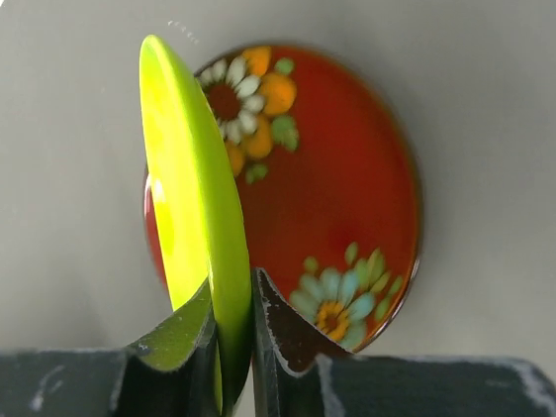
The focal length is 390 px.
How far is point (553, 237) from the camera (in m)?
0.140
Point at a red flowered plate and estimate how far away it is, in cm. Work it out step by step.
Position in the image: (319, 153)
Edges: (283, 46), (369, 342)
Size in the image = √((369 − 283)² + (342 − 46)²) = 308 px
True size ≈ 13.7 cm
Distance from the camera = focal length × true size / size in the image = 390 × 13.7 / 308 = 17.3 cm
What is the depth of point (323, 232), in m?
0.180
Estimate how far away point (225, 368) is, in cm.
10.0
